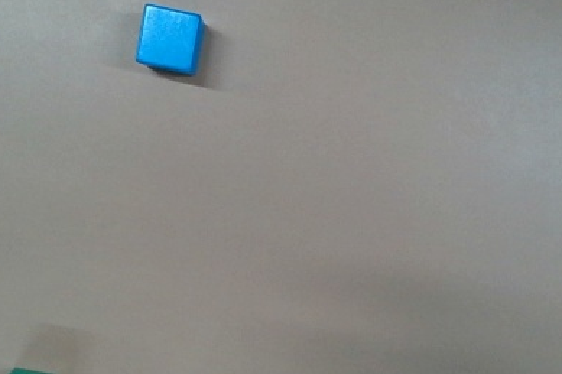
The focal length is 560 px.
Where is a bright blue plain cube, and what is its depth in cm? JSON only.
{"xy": [169, 32], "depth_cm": 48.5}
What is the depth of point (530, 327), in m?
0.576
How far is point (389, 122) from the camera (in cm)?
54.2
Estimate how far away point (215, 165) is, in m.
0.545
